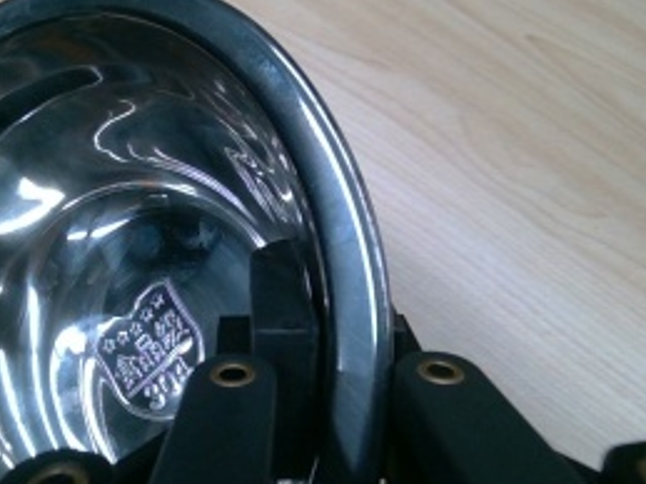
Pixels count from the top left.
**Question:** Work out how far point column 73, row 253 is from the camera's viewpoint.
**Answer:** 0.165 meters

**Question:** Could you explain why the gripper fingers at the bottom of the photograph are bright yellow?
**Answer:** The gripper fingers are black, not bright yellow.

**Question:** how far away is point column 36, row 233 from the camera in this shot
**Answer:** 0.164 meters

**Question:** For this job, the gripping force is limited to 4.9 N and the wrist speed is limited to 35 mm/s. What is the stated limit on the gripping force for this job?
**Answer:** 4.9 N

**Question:** I'm trying to figure out if point column 350, row 230 or the steel bowl @ column 46, row 273 is closer to the camera. Which?
**Answer:** Point column 350, row 230

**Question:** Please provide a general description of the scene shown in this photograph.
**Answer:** A shiny, rounded vessel with a wide rim occupies the left side of the view, resting above a pale surface with a wood-grain pattern. Black gripper fingers with brass-coloured pivots reach in from the bottom edge, with one on either side of the rim. A shield-shaped mark with stars is visible on the inside of the vessel.

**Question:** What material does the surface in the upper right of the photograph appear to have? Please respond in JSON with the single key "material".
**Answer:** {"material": "wood or wood-effect laminate"}

